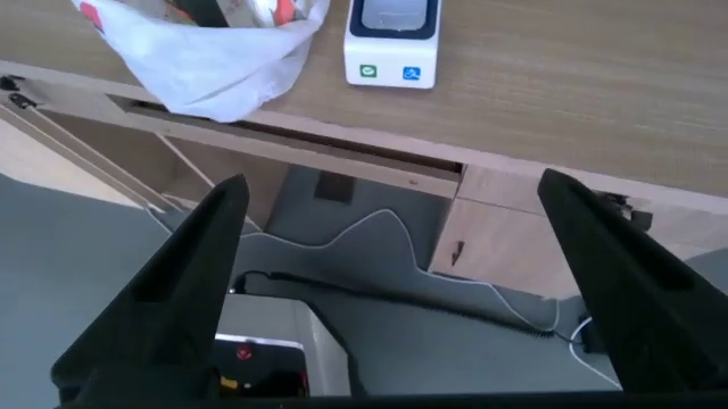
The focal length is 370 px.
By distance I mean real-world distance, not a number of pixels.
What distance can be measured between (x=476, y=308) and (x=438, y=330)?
119 mm

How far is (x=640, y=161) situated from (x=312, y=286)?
85.2cm

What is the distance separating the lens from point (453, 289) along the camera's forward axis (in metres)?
1.029

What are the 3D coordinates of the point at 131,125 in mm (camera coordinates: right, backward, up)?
(-366, -582, 123)

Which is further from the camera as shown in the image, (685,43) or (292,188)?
(292,188)

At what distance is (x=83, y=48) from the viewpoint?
46.5cm

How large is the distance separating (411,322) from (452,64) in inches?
29.92

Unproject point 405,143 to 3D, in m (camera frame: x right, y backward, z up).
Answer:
(0.045, -0.391, 0.063)

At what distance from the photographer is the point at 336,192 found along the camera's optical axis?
1.154 m

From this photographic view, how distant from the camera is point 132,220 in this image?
1.172 metres

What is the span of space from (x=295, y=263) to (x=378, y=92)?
760 millimetres

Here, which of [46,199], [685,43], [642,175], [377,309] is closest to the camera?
[642,175]

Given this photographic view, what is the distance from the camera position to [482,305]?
3.329ft

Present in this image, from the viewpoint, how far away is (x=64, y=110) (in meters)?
0.599

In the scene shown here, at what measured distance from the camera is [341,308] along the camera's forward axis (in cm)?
102.3

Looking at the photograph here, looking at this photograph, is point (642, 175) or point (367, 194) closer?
point (642, 175)

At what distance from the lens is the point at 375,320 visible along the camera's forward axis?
101.1 cm

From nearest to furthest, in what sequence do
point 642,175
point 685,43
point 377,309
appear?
point 642,175
point 685,43
point 377,309

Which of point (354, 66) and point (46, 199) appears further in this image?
point (46, 199)

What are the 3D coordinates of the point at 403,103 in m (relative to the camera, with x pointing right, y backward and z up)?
(0.043, -0.400, 0.107)

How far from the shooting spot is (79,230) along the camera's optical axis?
1.175 meters

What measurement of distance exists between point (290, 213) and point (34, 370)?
2.664ft

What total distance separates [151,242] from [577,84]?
3.861 ft
